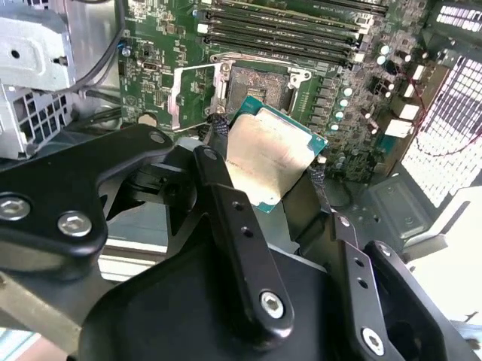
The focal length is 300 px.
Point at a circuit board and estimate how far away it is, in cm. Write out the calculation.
Position in the image: (320, 60)
Edge pixels: (120, 91), (398, 91)
Span in the image = 398 - 120 = 278 px
True span ≈ 29.1 cm
Depth = focal length * true span / span in the image = 300 * 29.1 / 278 = 31.4 cm
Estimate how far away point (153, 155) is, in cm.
9.6
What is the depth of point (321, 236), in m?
0.117
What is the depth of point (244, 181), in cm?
15.3
